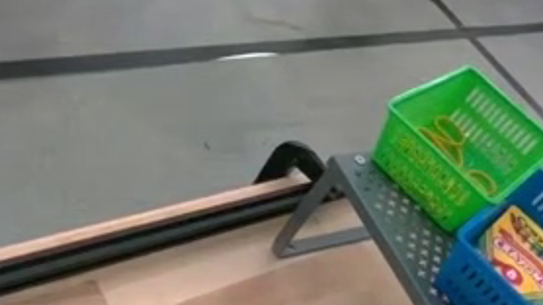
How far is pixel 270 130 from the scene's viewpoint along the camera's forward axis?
213.1 centimetres

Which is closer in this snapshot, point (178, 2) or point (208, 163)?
point (208, 163)

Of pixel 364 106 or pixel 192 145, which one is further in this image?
pixel 364 106

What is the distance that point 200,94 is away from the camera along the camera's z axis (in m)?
2.120

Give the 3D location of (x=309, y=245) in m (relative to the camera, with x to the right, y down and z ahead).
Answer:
(0.038, 0.094, 0.630)

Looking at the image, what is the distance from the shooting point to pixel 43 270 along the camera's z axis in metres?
0.482

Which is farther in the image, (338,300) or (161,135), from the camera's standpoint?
(161,135)

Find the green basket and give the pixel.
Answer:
(461, 143)

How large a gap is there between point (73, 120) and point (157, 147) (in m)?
0.246

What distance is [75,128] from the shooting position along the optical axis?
180.6 centimetres

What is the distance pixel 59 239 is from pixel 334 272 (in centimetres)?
26.4

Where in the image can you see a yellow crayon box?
[532, 257]

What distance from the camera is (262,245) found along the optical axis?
0.608m

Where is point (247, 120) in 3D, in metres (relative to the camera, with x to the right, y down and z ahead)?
(-0.079, -0.100, 2.119)

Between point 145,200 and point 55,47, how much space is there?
0.628 m

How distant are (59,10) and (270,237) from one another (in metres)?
1.756

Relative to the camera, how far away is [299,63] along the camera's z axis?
8.123ft

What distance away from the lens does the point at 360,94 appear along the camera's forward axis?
250.7 cm

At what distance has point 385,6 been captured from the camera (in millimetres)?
3109
